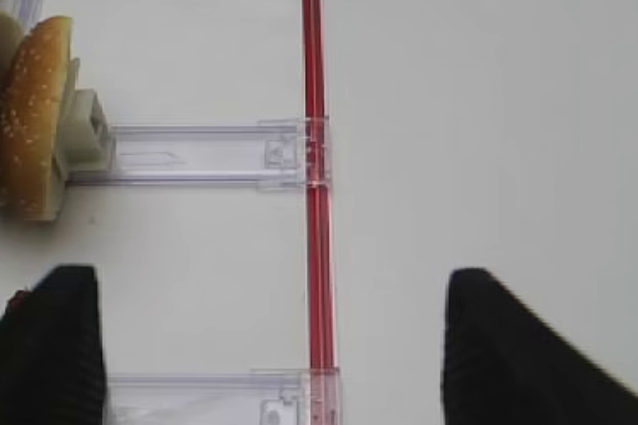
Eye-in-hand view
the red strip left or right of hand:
right
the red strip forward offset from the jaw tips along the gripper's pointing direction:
21.5 cm
